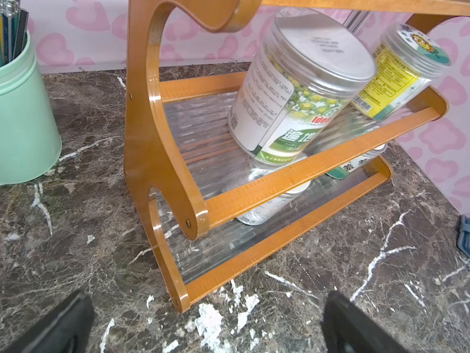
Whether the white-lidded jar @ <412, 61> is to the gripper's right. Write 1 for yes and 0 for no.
1
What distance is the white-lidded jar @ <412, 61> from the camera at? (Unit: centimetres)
It's 27.4 cm away.
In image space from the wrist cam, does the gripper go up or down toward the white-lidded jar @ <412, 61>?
I'd say up.
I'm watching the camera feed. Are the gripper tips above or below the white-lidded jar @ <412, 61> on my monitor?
The gripper tips appear below the white-lidded jar @ <412, 61> in the image.
